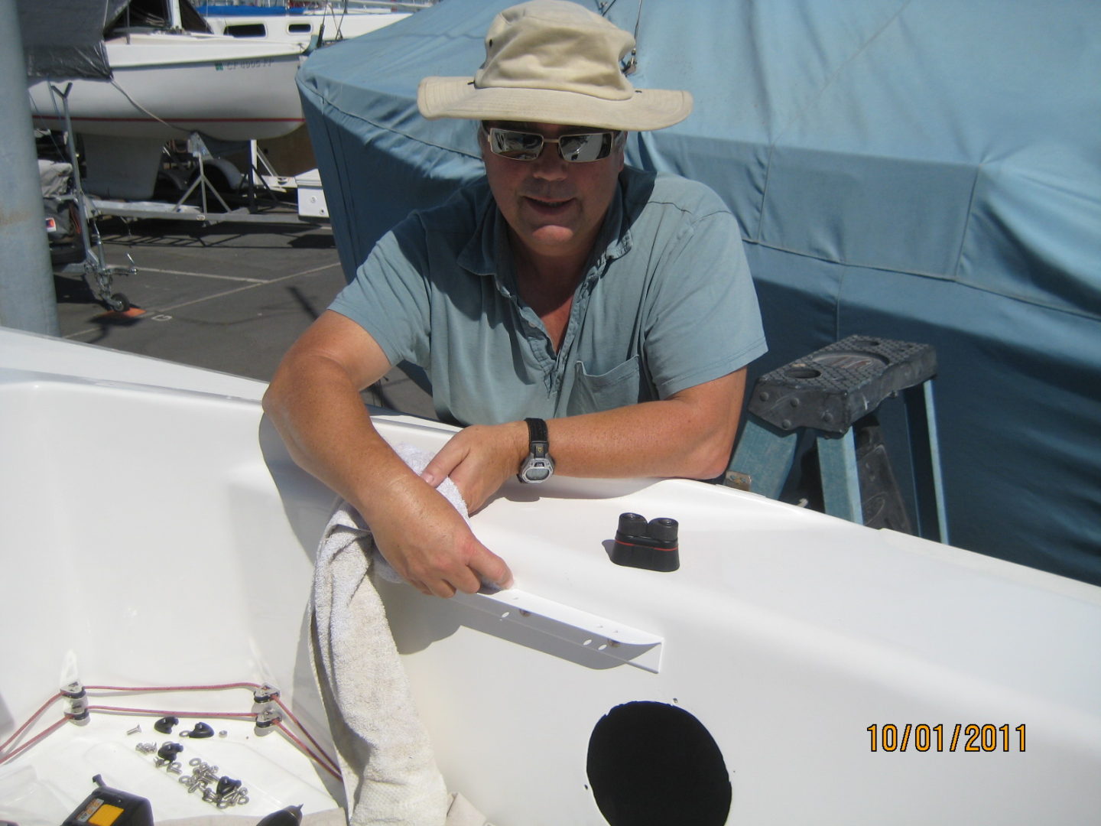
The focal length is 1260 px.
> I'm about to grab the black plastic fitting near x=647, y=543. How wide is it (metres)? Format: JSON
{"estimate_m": 0.06}
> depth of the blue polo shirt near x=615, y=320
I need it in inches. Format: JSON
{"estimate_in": 55}
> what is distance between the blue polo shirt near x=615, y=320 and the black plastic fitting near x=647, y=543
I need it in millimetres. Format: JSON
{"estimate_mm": 293}
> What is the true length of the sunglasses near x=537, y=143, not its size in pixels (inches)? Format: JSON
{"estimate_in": 5}
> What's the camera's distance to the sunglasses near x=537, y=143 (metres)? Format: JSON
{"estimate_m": 1.34}
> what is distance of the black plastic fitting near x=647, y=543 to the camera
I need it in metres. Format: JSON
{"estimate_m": 1.21}
